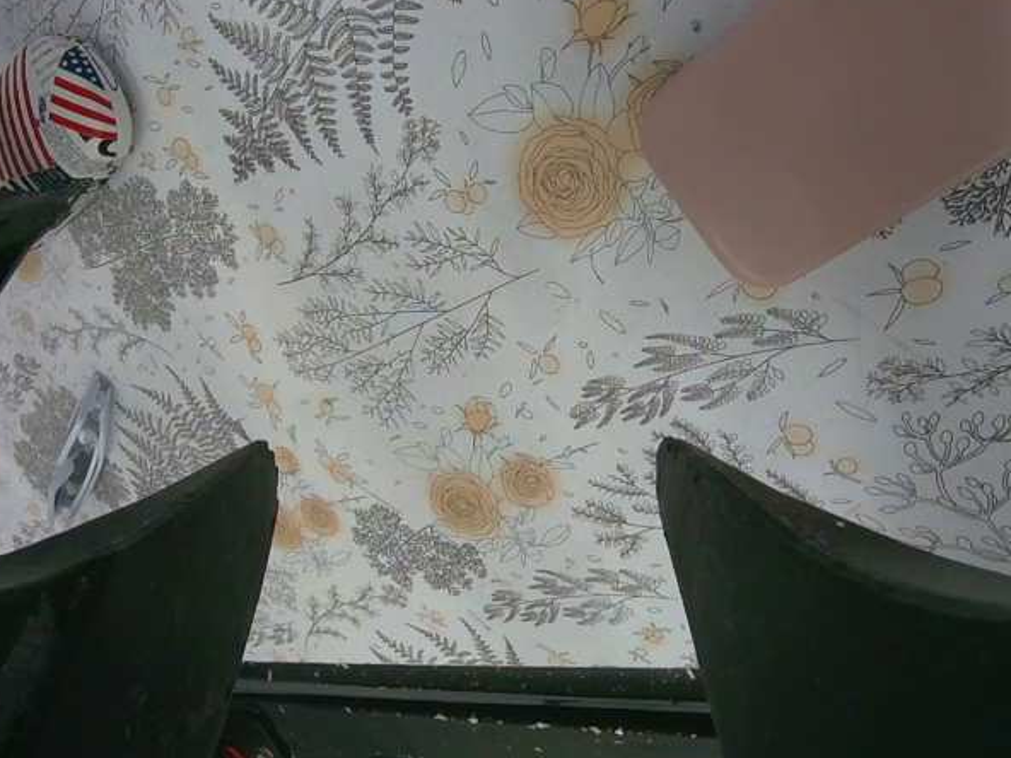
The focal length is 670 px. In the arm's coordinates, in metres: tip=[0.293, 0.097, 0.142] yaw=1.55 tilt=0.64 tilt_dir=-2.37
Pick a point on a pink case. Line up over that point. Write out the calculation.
Pink case: at (853, 99)
Where the gripper would land: (628, 292)
Gap right in the picture ~ 0.062 m
Gap up in the picture ~ 0.071 m
Picture right, in the arm's axes = (cos(yaw), sin(yaw)) = (cos(1.55), sin(1.55)) = (0.021, 1.000)
Picture up, in the arm's axes = (-sin(yaw), cos(yaw)) = (-1.000, 0.021)
Move = gap right * picture right + gap up * picture up = 0.062 * (0.021, 1.000) + 0.071 * (-1.000, 0.021) = (-0.070, 0.063) m
New position = tip + move = (0.293, 0.097) + (-0.070, 0.063) = (0.223, 0.160) m
Distance to move = sqrt((-0.070)**2 + 0.063**2) = 0.094 m
Lined up before the move (within 0.02 m)? 0.094 >= 0.02, so no
